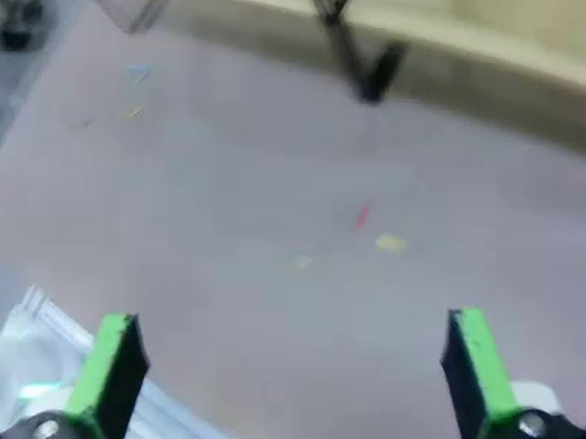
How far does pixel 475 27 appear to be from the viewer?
41.9cm

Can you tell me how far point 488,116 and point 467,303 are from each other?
0.21 meters

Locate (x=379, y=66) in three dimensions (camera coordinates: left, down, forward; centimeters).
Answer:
(-10.7, -18.6, 62.3)

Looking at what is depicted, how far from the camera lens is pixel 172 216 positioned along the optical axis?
66.0 centimetres

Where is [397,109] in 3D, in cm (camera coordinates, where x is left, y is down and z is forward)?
(-12.2, -12.7, 60.0)

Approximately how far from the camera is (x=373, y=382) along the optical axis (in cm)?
52.1

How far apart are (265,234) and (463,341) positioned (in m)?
0.50

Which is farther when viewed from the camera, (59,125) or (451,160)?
(59,125)

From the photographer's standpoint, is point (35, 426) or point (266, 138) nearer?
point (35, 426)

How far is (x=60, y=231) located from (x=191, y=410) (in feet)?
1.08

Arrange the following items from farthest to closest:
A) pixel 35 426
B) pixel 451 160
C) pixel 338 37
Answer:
pixel 451 160 → pixel 338 37 → pixel 35 426

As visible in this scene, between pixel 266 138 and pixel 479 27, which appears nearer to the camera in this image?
pixel 479 27

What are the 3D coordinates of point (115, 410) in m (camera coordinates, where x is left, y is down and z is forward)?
(0.039, 0.043, 0.109)

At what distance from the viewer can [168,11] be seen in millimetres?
776

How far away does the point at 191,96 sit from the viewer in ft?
2.32

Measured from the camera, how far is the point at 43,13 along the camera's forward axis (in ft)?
7.21

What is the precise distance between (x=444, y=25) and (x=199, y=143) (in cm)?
36.5

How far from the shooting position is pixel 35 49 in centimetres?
213.8

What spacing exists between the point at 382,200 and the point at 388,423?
23.8 centimetres

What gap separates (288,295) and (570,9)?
408mm

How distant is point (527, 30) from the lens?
402 millimetres

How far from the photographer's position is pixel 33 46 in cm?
215.4

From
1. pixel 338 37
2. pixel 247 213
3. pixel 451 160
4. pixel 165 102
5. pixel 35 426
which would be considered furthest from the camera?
pixel 165 102
